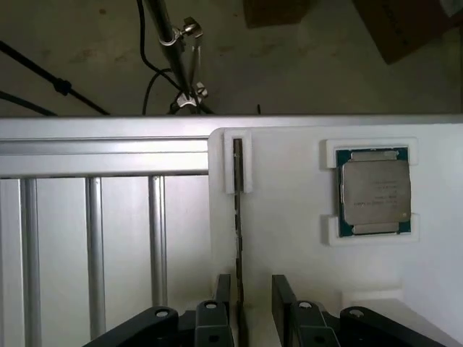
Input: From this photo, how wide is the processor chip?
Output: About 4.4 centimetres.
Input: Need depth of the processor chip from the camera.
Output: About 16.9 centimetres.
